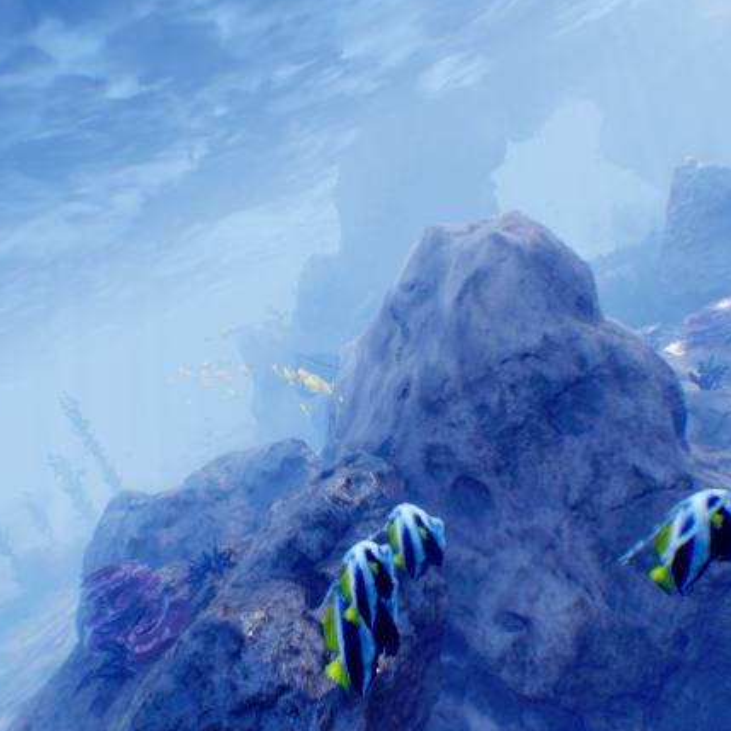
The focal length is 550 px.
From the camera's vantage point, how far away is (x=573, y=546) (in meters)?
5.55

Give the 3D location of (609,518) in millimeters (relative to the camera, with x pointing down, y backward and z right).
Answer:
(1544, -5562, 2408)

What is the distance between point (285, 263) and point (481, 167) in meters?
38.9

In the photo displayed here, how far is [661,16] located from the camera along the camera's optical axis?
3218cm

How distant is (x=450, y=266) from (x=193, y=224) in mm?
25643

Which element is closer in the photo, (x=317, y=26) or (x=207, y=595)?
(x=207, y=595)

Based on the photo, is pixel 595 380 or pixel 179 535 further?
pixel 179 535

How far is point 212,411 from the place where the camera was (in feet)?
244

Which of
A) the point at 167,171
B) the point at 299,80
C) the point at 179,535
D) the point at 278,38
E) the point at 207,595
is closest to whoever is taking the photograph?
the point at 207,595

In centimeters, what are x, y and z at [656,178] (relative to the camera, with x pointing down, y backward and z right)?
(-1197, -3726, 1862)

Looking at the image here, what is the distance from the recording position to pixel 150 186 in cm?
2120

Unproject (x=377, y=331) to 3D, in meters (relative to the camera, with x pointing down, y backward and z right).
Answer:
(-0.48, -8.04, 0.15)

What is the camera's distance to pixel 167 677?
13.3 feet

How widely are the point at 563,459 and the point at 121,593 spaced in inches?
194

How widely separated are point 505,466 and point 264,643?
10.2 ft

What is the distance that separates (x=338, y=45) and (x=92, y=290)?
22.1 metres

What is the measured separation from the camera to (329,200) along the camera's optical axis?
4160cm

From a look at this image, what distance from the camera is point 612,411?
580cm

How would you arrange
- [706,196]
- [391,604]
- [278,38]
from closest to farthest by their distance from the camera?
[391,604], [706,196], [278,38]

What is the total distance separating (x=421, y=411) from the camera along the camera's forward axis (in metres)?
6.44

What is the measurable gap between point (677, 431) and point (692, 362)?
415 centimetres

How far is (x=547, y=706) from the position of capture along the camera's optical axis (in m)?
5.78

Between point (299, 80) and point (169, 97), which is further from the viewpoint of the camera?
point (299, 80)
